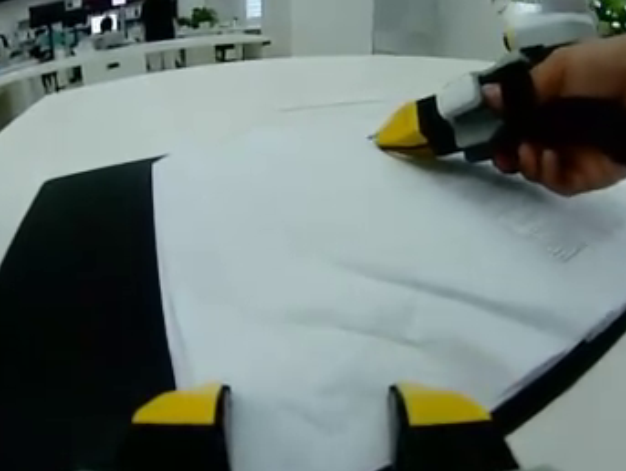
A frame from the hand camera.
Depth-wise, how much farther is the page at pixel (362, 272) than the surface at (247, 446)? Answer in a sentence.
Answer:
Measured from the camera, the page at pixel (362, 272) sits behind the surface at (247, 446) by 0.071 meters.
the depth at the surface at (338, 8)? Answer in a sentence.
Answer:
The z-distance from the camera to the surface at (338, 8) is 2.549 meters.
Distance from the page at pixel (362, 272) to the surface at (247, 446)? Answer in a sentence.
Answer:
The surface at (247, 446) and the page at pixel (362, 272) are 0.097 meters apart.
Does the surface at (44, 249) lie beyond 0.1 meters of the camera? Return a boolean.
Answer:
true
Distance of the surface at (125, 386) from the lens? Answer in a sentence.
Answer:
The range from the camera to the surface at (125, 386) is 0.124 meters.
